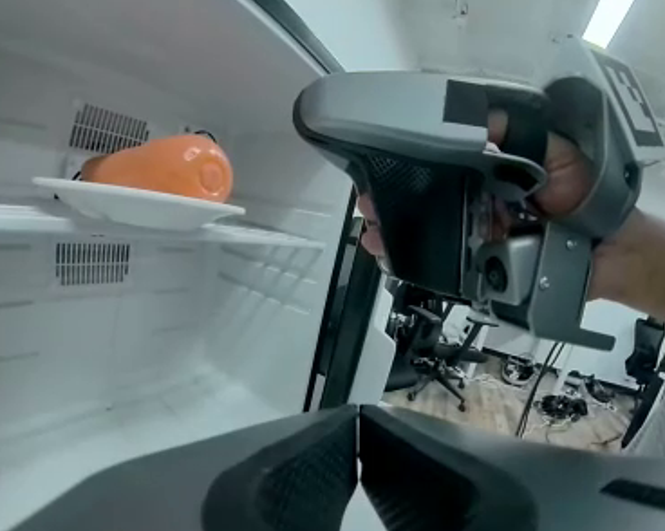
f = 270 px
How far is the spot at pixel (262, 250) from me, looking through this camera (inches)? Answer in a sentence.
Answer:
From where the picture was taken, the spot at pixel (262, 250) is about 14.2 inches away.
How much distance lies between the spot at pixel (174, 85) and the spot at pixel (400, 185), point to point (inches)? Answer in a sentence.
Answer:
As the crow flies, the spot at pixel (174, 85) to the spot at pixel (400, 185) is 11.6 inches.
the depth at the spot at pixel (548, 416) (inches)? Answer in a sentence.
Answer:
From where the picture was taken, the spot at pixel (548, 416) is about 74.5 inches away.
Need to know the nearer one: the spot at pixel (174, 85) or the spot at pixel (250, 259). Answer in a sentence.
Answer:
Between the spot at pixel (250, 259) and the spot at pixel (174, 85), the nearer to the camera turns out to be the spot at pixel (174, 85).
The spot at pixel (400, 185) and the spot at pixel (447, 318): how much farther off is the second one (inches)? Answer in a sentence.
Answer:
The spot at pixel (447, 318) is farther from the camera than the spot at pixel (400, 185) by 77.4 inches.
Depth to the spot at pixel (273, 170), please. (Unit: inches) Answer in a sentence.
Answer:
In this image, the depth of the spot at pixel (273, 170) is roughly 13.6 inches.
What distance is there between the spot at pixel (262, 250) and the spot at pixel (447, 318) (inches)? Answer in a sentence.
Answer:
A straight line from the spot at pixel (262, 250) to the spot at pixel (447, 318) would be 81.4 inches long.
